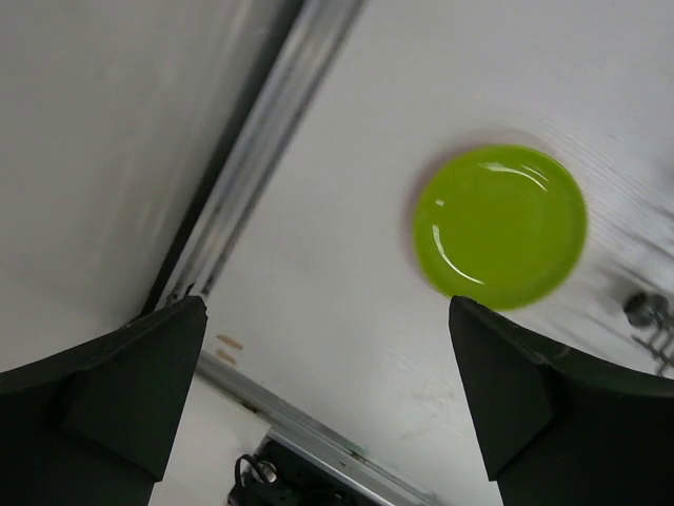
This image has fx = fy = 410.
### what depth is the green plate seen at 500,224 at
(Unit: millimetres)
It's 380 mm away.

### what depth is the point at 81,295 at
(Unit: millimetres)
It's 398 mm away.

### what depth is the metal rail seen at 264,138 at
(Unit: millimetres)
It's 411 mm away.

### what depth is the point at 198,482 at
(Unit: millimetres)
It's 490 mm away.

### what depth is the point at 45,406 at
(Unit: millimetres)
It's 71 mm away.

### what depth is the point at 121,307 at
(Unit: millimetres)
It's 477 mm away.

